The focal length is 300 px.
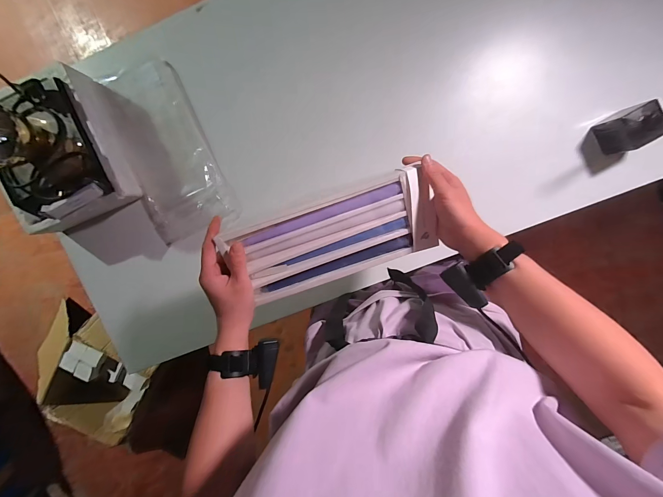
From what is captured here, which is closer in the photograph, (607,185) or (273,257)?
(273,257)

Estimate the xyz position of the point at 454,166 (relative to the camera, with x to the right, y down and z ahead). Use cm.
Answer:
(31.8, -21.3, 78.4)

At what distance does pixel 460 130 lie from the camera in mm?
751

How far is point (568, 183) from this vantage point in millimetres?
665

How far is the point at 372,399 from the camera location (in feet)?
1.026

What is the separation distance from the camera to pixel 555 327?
0.354m

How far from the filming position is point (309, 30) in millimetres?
764

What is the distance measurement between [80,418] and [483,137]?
194.5 cm

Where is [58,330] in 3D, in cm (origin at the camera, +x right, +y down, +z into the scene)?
(-139.5, 42.0, 154.5)

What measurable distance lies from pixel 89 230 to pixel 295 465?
74.7 centimetres

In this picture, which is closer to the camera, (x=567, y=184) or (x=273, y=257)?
(x=273, y=257)

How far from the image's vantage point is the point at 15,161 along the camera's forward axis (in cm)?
55.9

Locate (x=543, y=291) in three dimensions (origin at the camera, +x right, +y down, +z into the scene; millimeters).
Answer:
(257, 52, 366)

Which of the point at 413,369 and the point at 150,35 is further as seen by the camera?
the point at 150,35

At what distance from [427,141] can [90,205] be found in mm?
809

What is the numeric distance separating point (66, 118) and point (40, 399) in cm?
144.4

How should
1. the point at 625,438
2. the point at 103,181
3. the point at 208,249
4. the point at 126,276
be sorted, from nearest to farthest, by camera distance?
the point at 625,438
the point at 208,249
the point at 103,181
the point at 126,276

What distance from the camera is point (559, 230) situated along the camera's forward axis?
1.702m

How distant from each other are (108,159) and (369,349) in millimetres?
637

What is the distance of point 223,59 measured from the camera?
2.296 feet

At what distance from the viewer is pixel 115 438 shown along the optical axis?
136.4cm

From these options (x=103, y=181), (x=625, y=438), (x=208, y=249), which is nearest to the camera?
(x=625, y=438)

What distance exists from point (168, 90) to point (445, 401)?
76.7 centimetres
